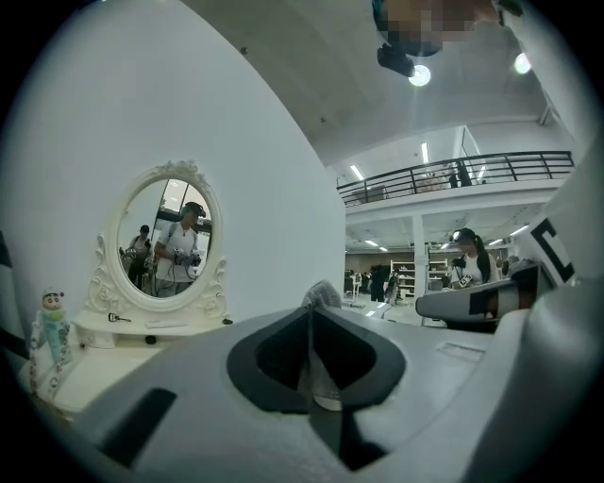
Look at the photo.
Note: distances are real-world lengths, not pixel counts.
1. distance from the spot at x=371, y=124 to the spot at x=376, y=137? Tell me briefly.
It's about 0.40 m.
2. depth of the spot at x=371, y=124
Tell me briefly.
Around 3.11 m.
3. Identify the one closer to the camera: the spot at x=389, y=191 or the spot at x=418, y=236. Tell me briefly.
the spot at x=418, y=236
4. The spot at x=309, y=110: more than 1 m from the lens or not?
Yes
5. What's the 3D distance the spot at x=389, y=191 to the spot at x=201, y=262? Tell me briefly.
3.96 m
